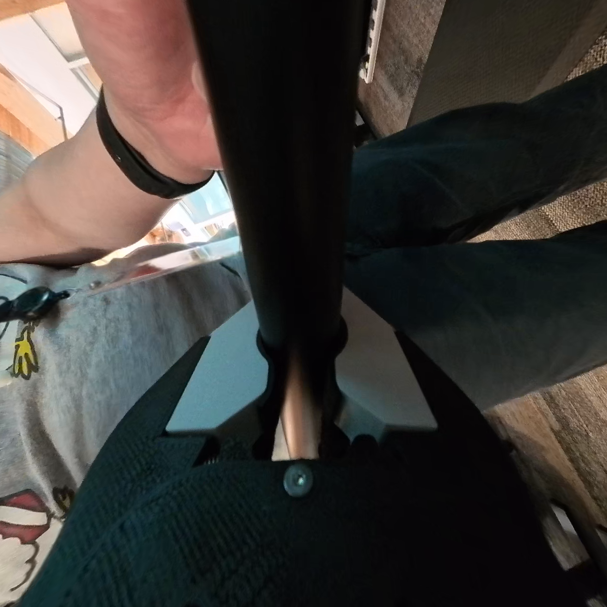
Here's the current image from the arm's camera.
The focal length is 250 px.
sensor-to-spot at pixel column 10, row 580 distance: 0.166 metres
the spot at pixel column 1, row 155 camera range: 0.634 metres
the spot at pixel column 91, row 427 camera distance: 0.181 metres
